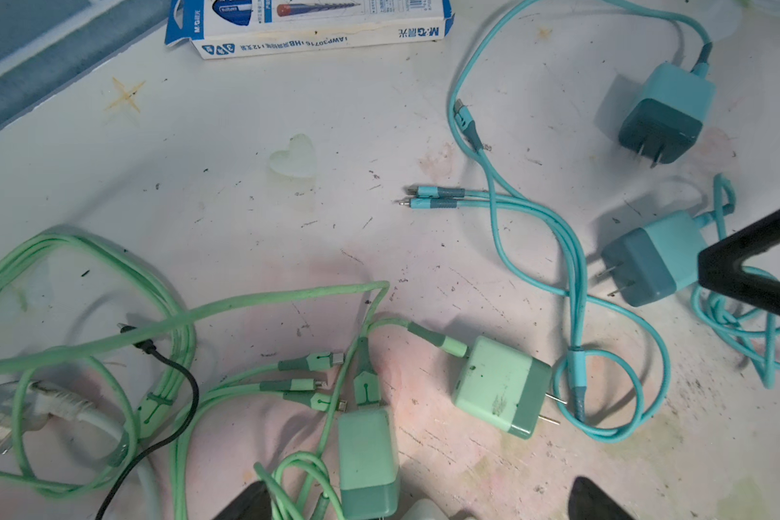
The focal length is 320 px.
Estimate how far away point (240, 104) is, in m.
0.238
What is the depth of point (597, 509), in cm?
7.7
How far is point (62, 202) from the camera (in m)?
0.225
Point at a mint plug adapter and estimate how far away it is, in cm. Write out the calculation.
Position in the image: (663, 124)
Edges: (646, 155), (698, 61)
Size in the image = sqrt((698 - 646)^2 + (155 - 61)^2) = 107 px
True size ≈ 7.0 cm
Distance from the camera = focal length * true size / size in the image = 320 * 7.0 / 107 = 20.9 cm
